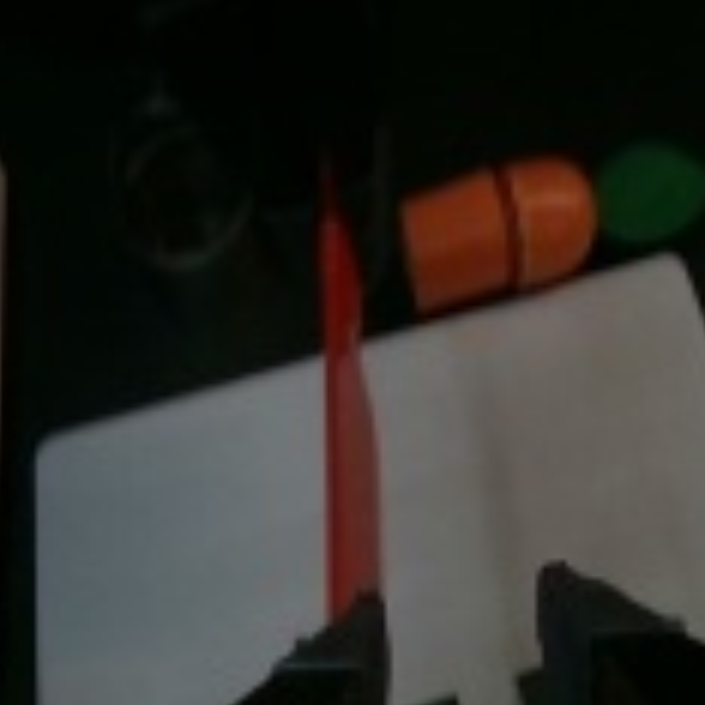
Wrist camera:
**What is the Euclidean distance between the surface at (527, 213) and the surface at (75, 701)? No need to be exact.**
7 inches

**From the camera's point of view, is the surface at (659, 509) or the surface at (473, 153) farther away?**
the surface at (473, 153)

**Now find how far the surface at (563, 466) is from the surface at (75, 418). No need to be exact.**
7 inches

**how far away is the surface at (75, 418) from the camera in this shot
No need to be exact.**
13 inches

